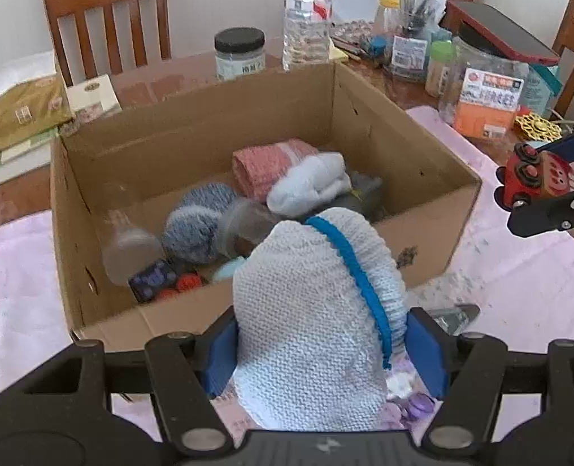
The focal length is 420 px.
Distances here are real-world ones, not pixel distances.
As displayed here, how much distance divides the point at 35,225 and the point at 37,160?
12.0 centimetres

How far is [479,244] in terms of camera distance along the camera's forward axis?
375 mm

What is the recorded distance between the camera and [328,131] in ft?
1.53

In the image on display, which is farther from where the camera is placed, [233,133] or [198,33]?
[198,33]

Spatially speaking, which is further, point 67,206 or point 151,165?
point 151,165

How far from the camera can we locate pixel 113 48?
3.704 ft

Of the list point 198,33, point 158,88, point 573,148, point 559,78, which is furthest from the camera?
point 198,33

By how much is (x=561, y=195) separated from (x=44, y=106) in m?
0.56

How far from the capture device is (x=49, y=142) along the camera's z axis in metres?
0.46

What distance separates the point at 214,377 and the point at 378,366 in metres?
0.06

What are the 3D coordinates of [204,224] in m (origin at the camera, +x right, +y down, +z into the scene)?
(-0.068, -0.007, 0.341)

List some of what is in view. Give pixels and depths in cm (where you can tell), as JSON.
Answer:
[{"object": "cardboard box", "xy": [451, 169], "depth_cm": 30.1}, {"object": "rolled pale-blue knitted sock", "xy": [316, 316], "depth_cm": 13.3}, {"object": "black-lidded jar", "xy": [239, 53], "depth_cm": 52.9}, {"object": "tissue pack", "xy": [21, 113], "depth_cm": 44.7}, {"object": "water bottle", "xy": [307, 5]}]

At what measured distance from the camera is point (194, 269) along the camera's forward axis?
0.35 meters

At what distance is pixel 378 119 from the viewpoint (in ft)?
1.22

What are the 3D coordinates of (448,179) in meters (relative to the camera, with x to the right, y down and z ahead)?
(0.125, -0.041, 0.307)

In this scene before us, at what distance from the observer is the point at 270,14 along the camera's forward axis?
1.32m

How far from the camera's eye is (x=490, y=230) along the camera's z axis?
1.274 ft

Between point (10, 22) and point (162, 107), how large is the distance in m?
1.05
